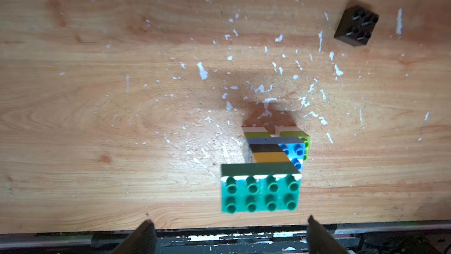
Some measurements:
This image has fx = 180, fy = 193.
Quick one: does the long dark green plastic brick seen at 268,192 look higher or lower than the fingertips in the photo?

higher

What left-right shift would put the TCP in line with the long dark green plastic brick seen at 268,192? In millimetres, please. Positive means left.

-32

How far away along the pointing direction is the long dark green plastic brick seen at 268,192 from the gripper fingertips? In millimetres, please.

42

